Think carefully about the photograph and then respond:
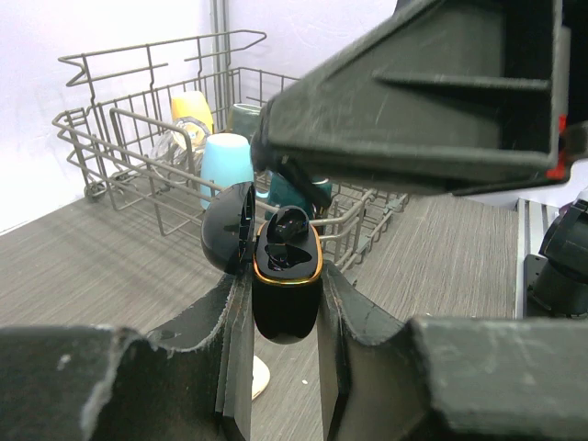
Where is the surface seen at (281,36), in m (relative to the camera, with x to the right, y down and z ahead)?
(-0.029, -0.411, 0.792)

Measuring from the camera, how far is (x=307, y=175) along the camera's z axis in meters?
0.117

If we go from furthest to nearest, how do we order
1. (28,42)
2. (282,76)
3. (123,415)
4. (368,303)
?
(282,76), (28,42), (368,303), (123,415)

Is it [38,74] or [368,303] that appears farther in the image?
[38,74]

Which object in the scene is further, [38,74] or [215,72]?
[215,72]

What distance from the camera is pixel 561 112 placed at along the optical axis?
102mm

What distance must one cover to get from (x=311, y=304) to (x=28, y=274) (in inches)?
19.92

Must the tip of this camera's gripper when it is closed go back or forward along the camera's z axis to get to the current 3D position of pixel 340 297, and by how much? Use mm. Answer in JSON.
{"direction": "back", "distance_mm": 50}

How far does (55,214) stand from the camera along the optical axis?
0.591 metres

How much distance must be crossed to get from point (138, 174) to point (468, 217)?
2.041 ft

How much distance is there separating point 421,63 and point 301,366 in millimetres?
342

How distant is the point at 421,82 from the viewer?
100mm

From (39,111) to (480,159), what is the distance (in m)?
0.666

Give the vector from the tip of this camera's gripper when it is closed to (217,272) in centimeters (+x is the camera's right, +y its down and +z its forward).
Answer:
(-10.4, 5.1, 34.9)

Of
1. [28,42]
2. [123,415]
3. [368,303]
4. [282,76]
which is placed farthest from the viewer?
[282,76]

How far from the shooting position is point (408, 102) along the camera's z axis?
0.332 feet

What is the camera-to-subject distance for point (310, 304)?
116 millimetres

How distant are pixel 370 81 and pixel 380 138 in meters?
0.016

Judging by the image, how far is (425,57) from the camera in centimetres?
10.4

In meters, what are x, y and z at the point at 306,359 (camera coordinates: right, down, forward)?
(0.012, 0.148, 0.388)

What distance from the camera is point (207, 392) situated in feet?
0.188

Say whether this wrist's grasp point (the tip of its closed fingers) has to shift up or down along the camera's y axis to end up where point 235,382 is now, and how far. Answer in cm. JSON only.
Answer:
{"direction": "down", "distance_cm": 1.8}

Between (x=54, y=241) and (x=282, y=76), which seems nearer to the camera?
(x=54, y=241)

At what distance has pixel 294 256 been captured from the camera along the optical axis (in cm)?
11.8

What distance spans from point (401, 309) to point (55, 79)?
0.623 meters

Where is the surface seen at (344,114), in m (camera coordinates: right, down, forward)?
(0.014, -0.029, 0.097)

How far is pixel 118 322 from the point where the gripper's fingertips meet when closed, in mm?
349
